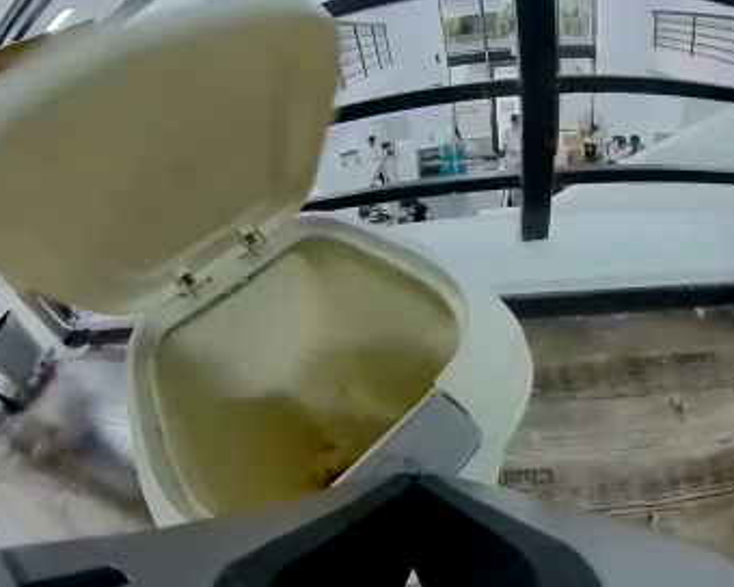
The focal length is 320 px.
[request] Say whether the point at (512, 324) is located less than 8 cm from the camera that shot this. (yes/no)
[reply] no
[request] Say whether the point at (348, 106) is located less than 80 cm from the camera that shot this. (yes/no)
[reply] yes
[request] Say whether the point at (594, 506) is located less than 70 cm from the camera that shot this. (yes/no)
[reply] yes
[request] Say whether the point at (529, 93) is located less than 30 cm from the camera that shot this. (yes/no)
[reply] no
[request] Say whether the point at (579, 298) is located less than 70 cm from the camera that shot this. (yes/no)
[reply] yes
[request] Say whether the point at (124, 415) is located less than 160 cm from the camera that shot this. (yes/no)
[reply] yes
